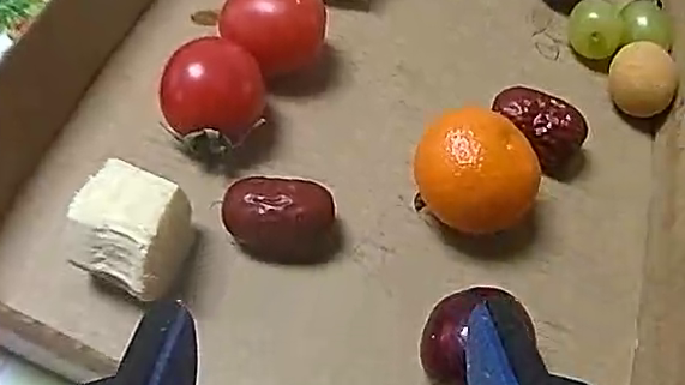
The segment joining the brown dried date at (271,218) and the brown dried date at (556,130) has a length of 91 mm.
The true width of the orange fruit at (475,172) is 33 mm.
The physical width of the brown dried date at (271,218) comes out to 31 mm.
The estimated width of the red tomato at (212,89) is 31 mm.
